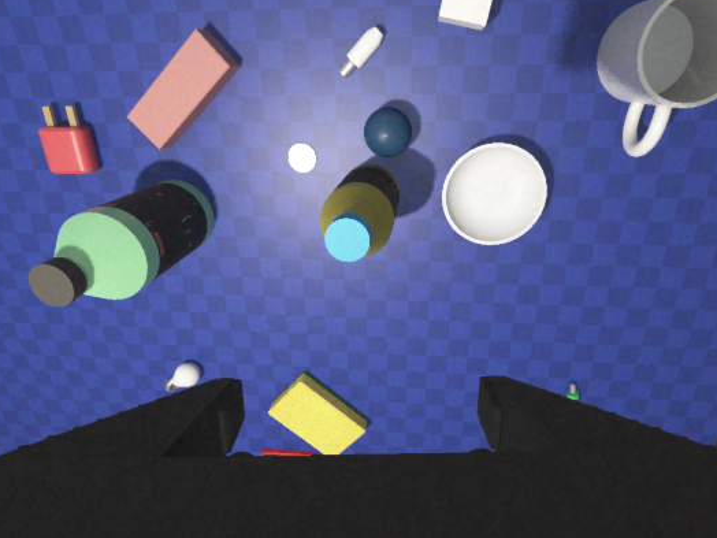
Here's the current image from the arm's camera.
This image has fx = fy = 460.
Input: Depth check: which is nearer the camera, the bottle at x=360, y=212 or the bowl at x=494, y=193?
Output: The bottle is in front.
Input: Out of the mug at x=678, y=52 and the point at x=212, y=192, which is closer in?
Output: The nearer one is the mug at x=678, y=52.
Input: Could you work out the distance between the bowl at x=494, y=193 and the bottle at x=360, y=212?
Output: Around 0.154 metres.
